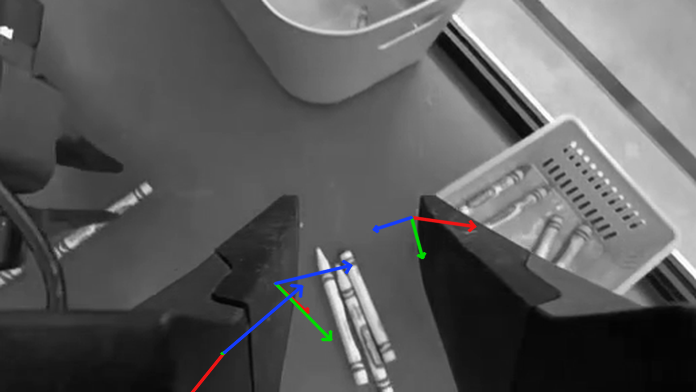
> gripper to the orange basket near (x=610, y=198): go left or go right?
right
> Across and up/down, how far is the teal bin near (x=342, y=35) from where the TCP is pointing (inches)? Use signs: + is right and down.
0.0, -1.0
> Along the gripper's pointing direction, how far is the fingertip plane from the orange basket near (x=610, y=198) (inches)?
7.6
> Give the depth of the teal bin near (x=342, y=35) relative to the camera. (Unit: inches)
10.3
